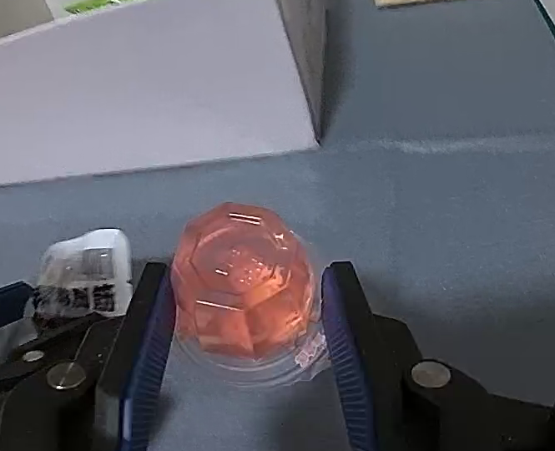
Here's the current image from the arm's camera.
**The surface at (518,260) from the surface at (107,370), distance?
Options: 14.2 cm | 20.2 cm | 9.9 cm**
20.2 cm

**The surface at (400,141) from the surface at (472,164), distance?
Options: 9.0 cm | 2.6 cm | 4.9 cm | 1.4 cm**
4.9 cm

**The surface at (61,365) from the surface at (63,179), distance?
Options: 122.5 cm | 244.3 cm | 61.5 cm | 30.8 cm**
30.8 cm

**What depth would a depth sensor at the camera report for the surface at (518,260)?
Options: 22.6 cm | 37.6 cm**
22.6 cm

